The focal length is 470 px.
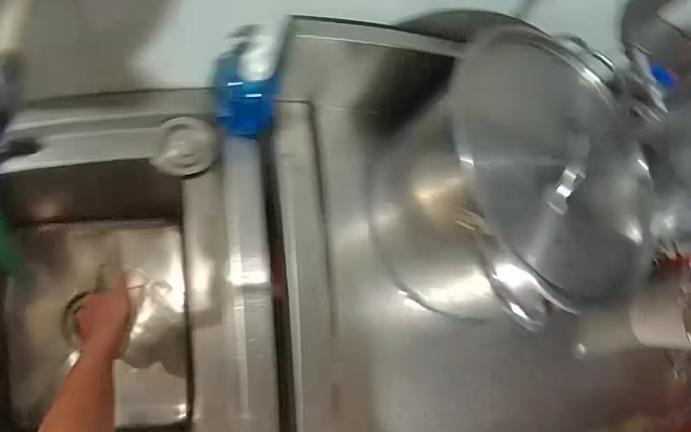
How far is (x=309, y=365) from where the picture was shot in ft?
1.793

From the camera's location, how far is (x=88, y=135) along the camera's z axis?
0.546 m

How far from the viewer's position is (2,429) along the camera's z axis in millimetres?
591

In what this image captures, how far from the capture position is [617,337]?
28.51 inches

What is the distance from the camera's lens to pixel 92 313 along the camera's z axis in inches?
21.01

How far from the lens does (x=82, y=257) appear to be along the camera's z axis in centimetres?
92.4

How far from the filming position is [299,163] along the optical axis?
61.1 cm

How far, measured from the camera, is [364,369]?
1.878 ft

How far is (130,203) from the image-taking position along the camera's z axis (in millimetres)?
1114
